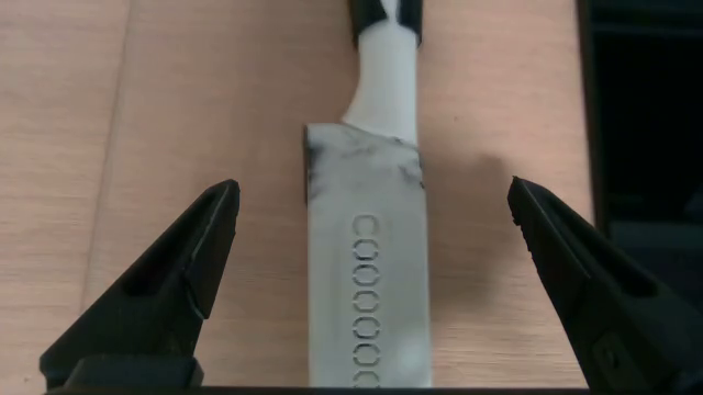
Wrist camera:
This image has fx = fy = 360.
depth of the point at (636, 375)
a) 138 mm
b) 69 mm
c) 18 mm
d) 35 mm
b
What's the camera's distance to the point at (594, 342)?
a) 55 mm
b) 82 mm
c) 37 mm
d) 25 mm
b
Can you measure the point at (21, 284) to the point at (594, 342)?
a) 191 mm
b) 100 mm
a
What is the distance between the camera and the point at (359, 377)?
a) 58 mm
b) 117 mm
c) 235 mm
b
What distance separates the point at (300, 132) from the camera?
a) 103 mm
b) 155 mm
b
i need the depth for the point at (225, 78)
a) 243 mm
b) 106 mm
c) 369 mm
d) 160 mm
d
